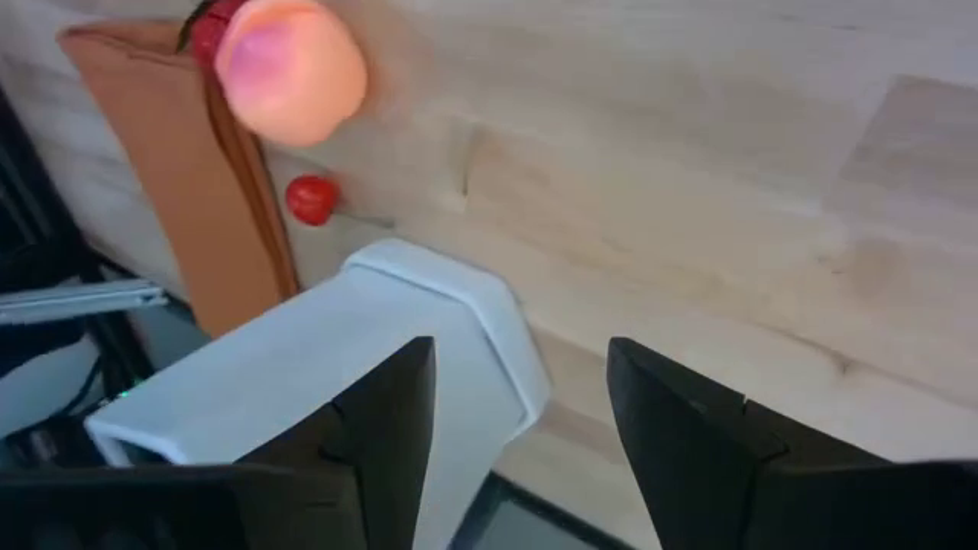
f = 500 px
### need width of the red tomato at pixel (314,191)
From the image, the width of the red tomato at pixel (314,191) is estimated at 0.024 m.

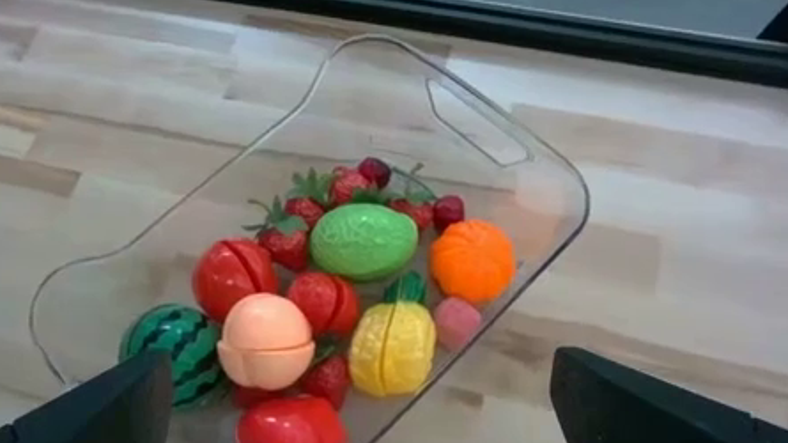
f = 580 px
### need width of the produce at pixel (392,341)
From the image, the width of the produce at pixel (392,341) is estimated at 0.045 m.

